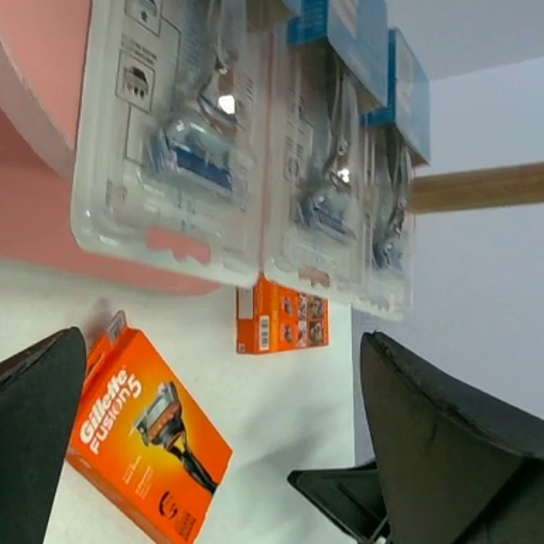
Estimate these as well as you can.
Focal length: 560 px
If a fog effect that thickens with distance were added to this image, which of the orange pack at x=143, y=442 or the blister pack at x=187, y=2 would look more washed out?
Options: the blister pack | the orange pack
the orange pack
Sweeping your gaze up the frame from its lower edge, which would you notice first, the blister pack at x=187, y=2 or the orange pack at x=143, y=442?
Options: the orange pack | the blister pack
the orange pack
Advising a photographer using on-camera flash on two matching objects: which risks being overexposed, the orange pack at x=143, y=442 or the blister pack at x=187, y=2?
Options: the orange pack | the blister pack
the blister pack
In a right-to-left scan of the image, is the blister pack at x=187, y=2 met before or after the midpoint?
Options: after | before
after
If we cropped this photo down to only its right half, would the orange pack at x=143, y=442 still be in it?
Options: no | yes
no
